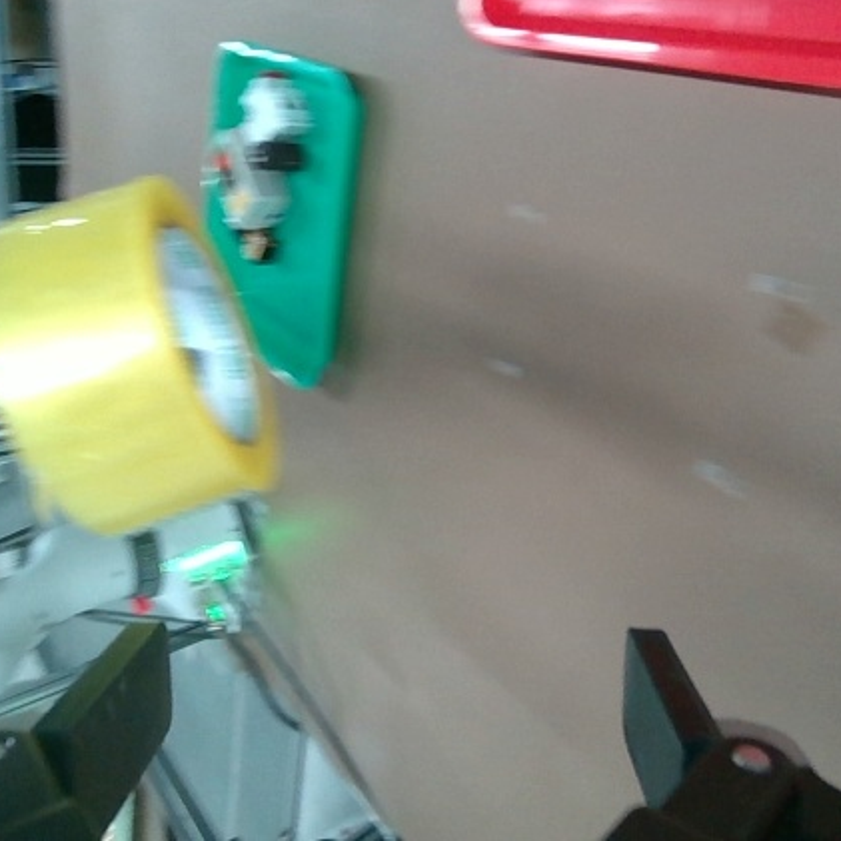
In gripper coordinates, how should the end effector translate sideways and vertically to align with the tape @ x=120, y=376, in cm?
7.1 centimeters to the left, 5.3 centimeters up
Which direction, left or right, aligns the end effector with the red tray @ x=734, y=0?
Right
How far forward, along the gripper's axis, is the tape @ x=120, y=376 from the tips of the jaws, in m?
0.033 meters
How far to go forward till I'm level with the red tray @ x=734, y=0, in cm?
31.6 centimeters
